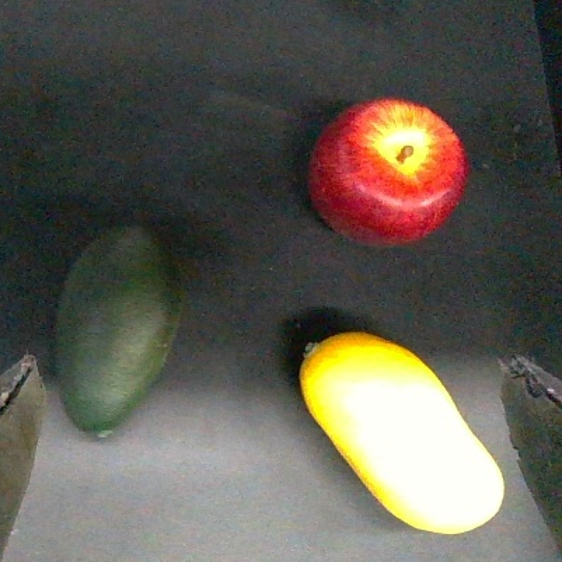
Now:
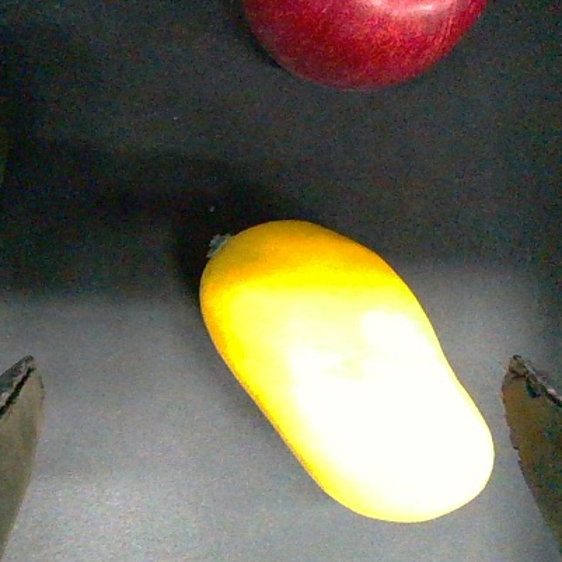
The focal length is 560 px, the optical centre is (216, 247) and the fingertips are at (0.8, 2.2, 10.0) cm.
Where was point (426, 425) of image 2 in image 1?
[453, 459]
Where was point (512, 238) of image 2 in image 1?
[505, 336]
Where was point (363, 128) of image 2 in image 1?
[395, 270]
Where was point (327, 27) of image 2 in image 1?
[368, 218]
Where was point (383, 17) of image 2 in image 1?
[400, 211]
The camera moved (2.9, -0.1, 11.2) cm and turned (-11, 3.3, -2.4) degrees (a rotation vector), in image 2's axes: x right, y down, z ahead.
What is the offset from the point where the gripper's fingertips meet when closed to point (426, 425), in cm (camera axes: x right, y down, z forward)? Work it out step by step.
Same point in image 1: (453, 459)
Lens distortion: small
Without the rotation = (453, 459) rotated by (11, -3.3, 2.4) degrees = (398, 348)
Parallax in y = 348 - 425 = -77 px
Pixels from centre = 348 - 247 = 101 px
Depth = (focal length * move down - pixels from centre * move ahead) / parallax = (560 * (-0.1) - 101 * 11.2) / (-77) = (-56 - 1131.2) / (-77) = -1187.2 / (-77) = 15.4 cm
Right of the camera = (x - centre x) * depth / focal length = (426 - 216) * 15.4 / 560 = 5.8 cm
Down from the camera = (y - centre y) * depth / focal length = (425 - 247) * 15.4 / 560 = 4.9 cm
Offset = (right, down, depth) - fingertips = (5.8, 4.9, 15.4) - (0.8, 2.2, 10.0) = (5.0, 2.7, 5.4) cm
Would closing now pinch that exact spot? no
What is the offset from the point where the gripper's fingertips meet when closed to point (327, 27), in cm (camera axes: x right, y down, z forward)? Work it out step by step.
Same point in image 1: (368, 218)
Lens distortion: small
Without the rotation = (368, 218) rotated by (11, -3.3, 2.4) degrees = (341, 115)
Parallax in y = 115 - 27 = 88 px
Pixels from centre = 115 - 247 = -132 px
Depth = (focal length * move down - pixels from centre * move ahead) / parallax = (560 * (-0.1) - (-132) * 11.2) / 88 = (-56 - (-1478.4)) / 88 = 1422.4 / 88 = 16.2 cm
Right of the camera = (x - centre x) * depth / focal length = (327 - 216) * 16.2 / 560 = 3.2 cm
Down from the camera = (y - centre y) * depth / focal length = (27 - 247) * 16.2 / 560 = -6.4 cm
Offset = (right, down, depth) - fingertips = (3.2, -6.4, 16.2) - (0.8, 2.2, 10.0) = (2.4, -8.6, 6.2) cm
Would closing now pinch that exact spot? no
